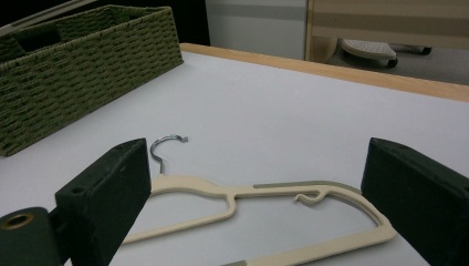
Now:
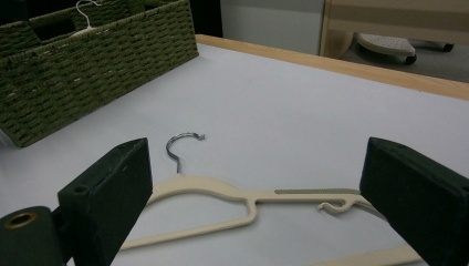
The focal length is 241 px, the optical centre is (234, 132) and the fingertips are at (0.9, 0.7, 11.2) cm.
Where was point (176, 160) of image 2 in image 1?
[159, 162]
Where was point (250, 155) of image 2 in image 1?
[231, 154]
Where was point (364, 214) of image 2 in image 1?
[337, 203]
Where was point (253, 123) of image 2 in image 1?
[235, 124]
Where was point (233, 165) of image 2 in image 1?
[215, 164]
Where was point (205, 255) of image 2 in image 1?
[185, 249]
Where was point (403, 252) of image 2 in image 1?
[371, 234]
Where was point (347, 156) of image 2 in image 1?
[324, 152]
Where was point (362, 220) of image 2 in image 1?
[335, 208]
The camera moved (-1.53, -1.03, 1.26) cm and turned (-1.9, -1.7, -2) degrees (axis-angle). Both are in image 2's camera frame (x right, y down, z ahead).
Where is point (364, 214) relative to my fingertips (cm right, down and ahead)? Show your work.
In image 1: (337, 203)
Lens distortion: small
With the camera's turn undone = (337, 203) rotated by (1.9, 1.7, 2) degrees = (342, 199)
Parallax in x = 342 − 364 = -22 px
Pixels from centre = 342 − 234 = 108 px
Depth = (focal length × move right − pixels from centre × move ahead) / parallax = (241 × (-1.53) − 108 × 1.26) / (-22) = (-368.73 − 136.08) / (-22) = -504.81 / (-22) = 22.9 cm
Right of the camera ≈ 12.5 cm
Down from the camera ≈ 7.9 cm
From the fingertips = (right, down, depth) − fingertips = (12.5, 7.9, 22.9) − (0.9, 0.7, 11.2) = (11.6, 7.2, 11.7) cm
Would the fingertips close on that exact spot? no
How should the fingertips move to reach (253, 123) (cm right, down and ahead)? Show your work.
In image 1: (235, 124)
Lens distortion: small, but there's too little parallax to triangulate reliably
Estimated depth ≈ 34.2 cm
Right of the camera = (x − centre x) × depth / focal length = (253 − 234) × 34.2 / 241 = 2.7 cm
Down from the camera = (y − centre y) × depth / focal length = (123 − 132) × 34.2 / 241 = -1.3 cm
From the fingertips = (right, down, depth) − fingertips = (2.7, -1.3, 34.2) − (0.9, 0.7, 11.2) = (1.8, -2.0, 23.0) cm
Would the fingertips close on that exact spot? no
